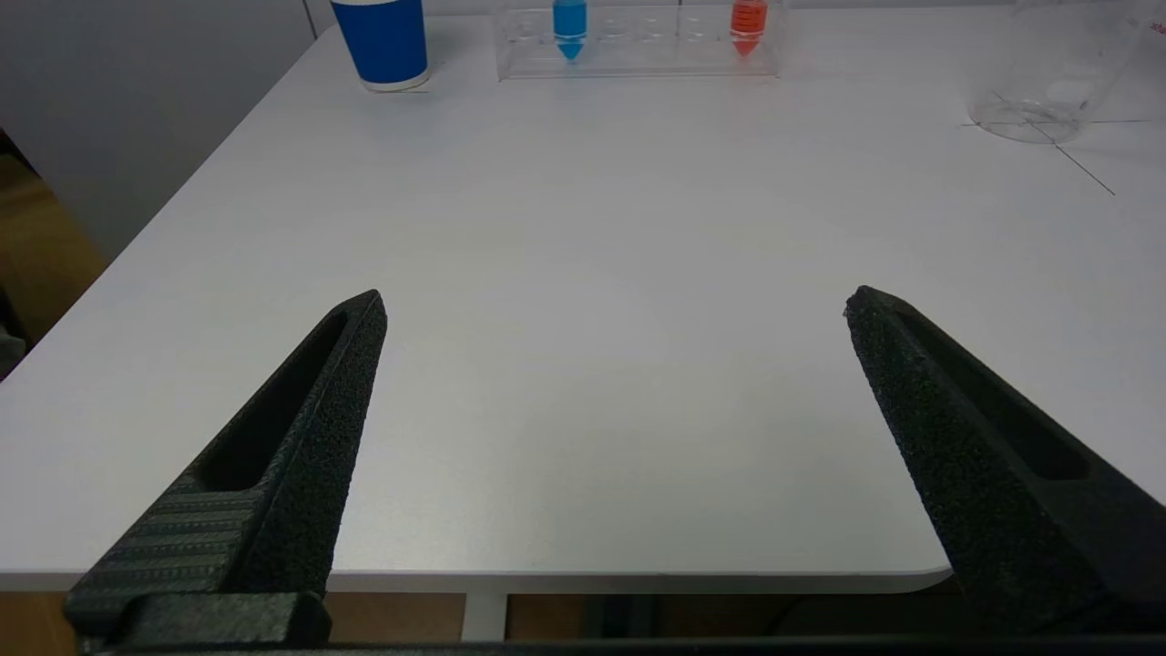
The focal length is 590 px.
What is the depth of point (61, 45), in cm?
67.3
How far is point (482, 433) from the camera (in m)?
0.258
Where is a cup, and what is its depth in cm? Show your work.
Location: (383, 41)
Opposite edges: (347, 47), (426, 40)
Span in pixels = √((426 - 347)² + (47 - 40)²) = 79 px
Actual span ≈ 6.3 cm
Depth = focal length × actual span / span in pixels = 590 × 6.3 / 79 = 47.1 cm
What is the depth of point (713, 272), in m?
0.329
